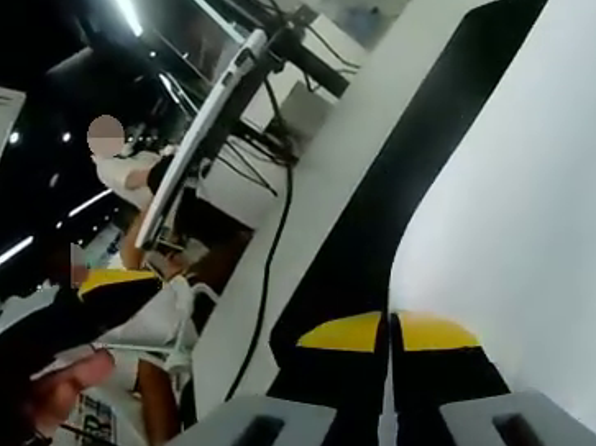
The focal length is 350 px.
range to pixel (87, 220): 196.3 in.
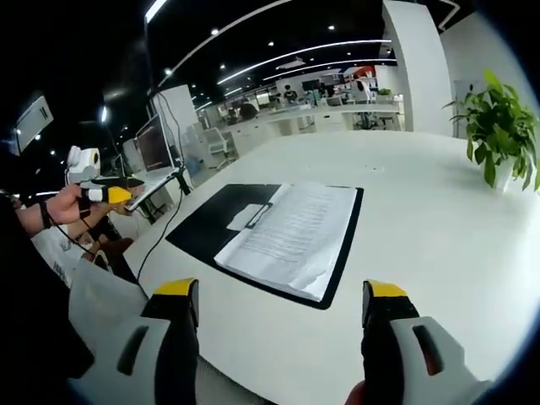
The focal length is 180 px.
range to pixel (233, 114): 171.8 in.
